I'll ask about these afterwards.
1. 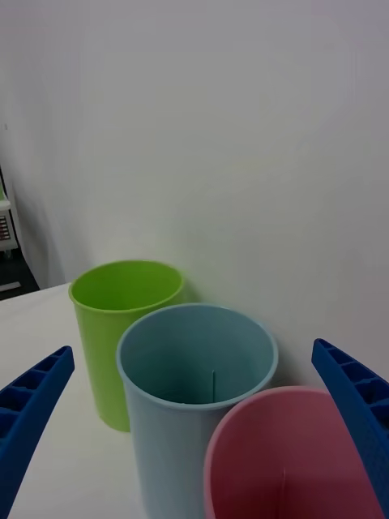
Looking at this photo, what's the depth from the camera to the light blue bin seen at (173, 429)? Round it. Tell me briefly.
I'd estimate 27 cm.
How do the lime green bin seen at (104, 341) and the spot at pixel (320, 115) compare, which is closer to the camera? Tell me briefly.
I'd say the spot at pixel (320, 115).
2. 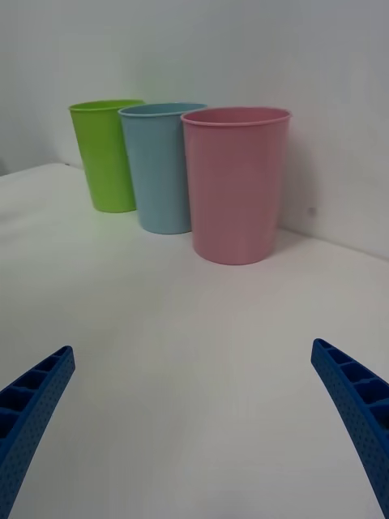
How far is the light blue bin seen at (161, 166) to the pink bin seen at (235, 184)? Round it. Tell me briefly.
Just about 16 cm.
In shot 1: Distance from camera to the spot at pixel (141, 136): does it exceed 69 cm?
no
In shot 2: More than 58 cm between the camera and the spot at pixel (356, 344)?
no
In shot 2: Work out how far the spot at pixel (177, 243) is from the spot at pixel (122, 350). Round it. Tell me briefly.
26 cm
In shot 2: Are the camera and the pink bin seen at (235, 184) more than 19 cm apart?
yes
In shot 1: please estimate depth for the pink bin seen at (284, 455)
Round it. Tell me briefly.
28 cm, roughly.
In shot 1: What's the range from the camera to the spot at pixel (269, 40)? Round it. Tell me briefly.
Maybe 29 cm.
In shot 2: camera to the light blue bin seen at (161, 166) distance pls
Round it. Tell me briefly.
About 55 cm from the camera.
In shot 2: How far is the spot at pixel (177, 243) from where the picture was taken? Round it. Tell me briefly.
The depth is 60 cm.
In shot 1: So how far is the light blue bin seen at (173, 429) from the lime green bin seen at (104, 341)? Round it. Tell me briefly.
About 18 cm.
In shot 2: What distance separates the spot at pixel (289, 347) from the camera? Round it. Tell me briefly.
The spot at pixel (289, 347) sits about 38 cm away.
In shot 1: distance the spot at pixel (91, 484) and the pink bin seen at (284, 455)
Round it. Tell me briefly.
Straight line: 28 cm.
